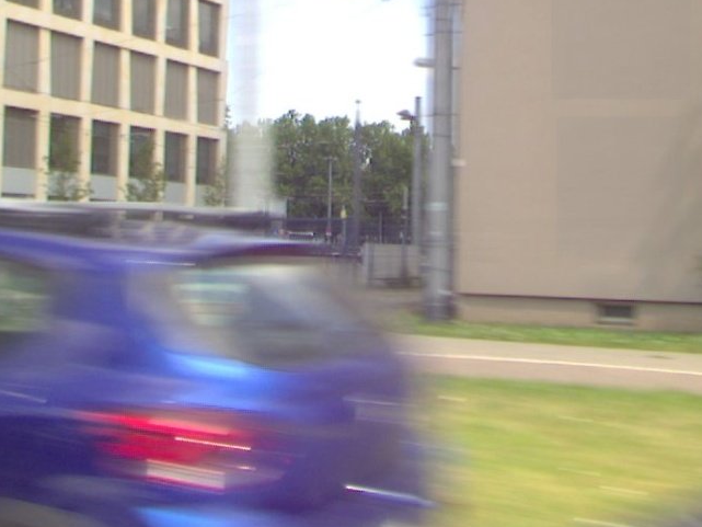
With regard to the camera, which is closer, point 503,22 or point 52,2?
point 503,22

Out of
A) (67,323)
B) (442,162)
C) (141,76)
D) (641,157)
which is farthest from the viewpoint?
(141,76)

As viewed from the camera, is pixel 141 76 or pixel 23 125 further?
pixel 141 76

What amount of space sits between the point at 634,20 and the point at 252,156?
20958mm

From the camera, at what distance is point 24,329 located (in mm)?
2859

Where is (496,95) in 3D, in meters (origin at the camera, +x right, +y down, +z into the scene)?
(2.95, -3.27, 21.79)

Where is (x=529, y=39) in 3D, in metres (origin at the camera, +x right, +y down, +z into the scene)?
(3.58, -4.32, 21.43)

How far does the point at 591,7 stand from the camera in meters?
23.7

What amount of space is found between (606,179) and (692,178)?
1.78 meters

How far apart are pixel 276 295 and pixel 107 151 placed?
52.5 m

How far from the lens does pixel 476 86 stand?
72.1ft

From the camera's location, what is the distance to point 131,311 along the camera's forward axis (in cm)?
285

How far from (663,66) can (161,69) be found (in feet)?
131

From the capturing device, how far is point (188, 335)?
9.39 ft

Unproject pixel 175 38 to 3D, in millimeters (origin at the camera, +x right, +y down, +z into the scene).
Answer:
(-9492, -11714, 57598)

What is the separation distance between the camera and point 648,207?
68.4ft

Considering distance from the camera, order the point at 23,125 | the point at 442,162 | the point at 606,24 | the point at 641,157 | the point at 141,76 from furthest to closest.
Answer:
1. the point at 141,76
2. the point at 23,125
3. the point at 606,24
4. the point at 641,157
5. the point at 442,162

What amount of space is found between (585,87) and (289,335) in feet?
61.7

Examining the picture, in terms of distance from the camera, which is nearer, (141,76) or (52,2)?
(52,2)

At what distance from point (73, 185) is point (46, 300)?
4338 cm

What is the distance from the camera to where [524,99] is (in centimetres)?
2150

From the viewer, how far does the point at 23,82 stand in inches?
1887

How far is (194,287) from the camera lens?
2989 mm
